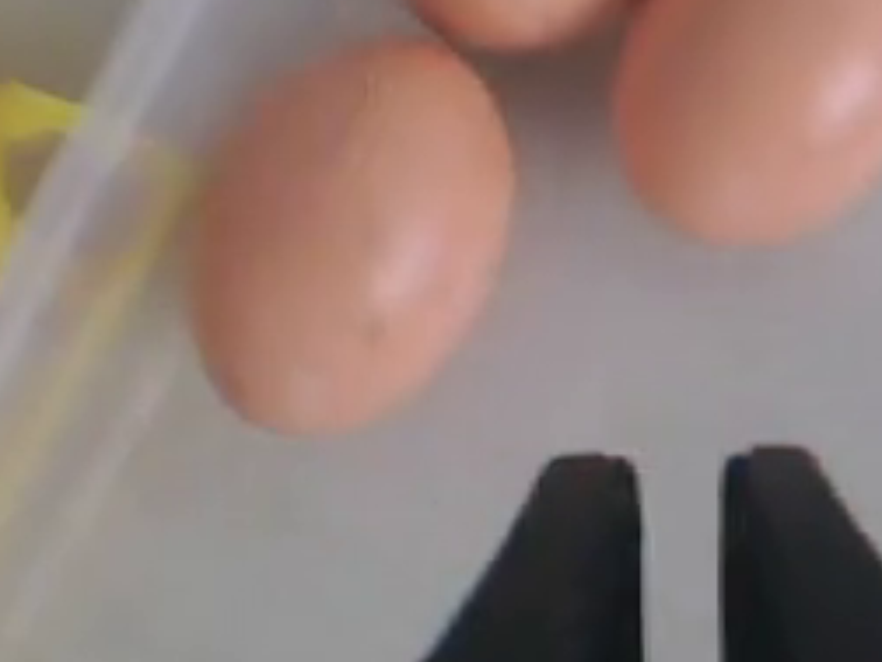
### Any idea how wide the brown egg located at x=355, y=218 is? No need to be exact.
4 cm

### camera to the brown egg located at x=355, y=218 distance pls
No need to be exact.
23 cm

